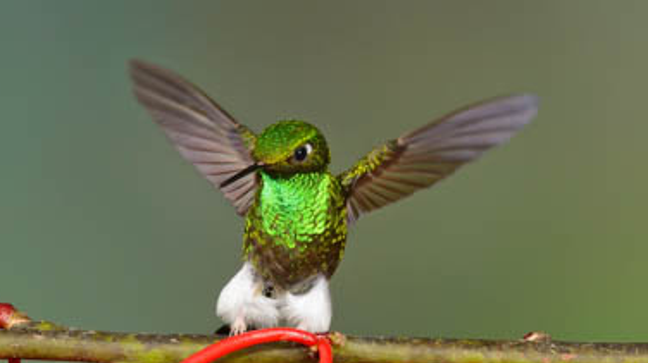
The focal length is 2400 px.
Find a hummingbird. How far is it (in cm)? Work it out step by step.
Position in the image: (307, 188)
Opposite edges: (228, 198), (531, 119)
Span in the image = sqrt((531 - 228)^2 + (198 - 119)^2) = 313 px
Real span ≈ 6.0 cm
Distance = focal length * real span / span in the image = 2400 * 6.0 / 313 = 46.0 cm
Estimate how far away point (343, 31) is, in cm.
57.1
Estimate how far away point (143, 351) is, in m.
0.38
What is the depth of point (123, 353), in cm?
38.1
